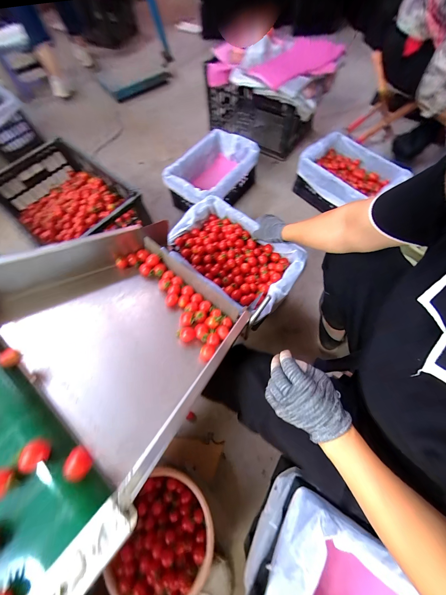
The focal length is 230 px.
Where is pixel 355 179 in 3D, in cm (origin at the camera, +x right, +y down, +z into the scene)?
(55.7, -49.6, 94.9)

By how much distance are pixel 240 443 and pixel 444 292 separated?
66.9 cm

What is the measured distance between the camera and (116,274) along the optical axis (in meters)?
0.535

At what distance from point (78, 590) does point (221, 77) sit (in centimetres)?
153.3

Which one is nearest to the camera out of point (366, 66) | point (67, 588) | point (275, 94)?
point (67, 588)

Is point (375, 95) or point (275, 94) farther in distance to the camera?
point (375, 95)

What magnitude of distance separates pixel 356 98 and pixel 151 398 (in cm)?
176.5

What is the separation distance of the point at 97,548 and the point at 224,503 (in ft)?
1.816

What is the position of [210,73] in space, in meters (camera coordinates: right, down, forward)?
(-0.057, -0.996, 1.004)

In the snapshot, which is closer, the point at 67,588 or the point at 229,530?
the point at 67,588

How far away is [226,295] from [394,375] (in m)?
0.403

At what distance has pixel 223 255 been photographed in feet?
2.151

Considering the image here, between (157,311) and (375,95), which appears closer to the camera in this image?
(157,311)

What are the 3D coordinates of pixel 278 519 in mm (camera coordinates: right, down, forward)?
(117, 470, 479)

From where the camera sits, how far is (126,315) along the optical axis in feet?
1.532

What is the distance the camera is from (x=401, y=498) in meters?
0.255

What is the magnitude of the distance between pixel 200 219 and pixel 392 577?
834 millimetres

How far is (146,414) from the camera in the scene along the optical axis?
36.7 centimetres

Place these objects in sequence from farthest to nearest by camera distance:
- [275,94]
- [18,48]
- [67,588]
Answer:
[18,48] → [275,94] → [67,588]

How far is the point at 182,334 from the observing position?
17.28 inches

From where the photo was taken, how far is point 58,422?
1.045 ft

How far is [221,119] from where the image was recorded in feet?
4.279

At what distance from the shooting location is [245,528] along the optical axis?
0.609 m
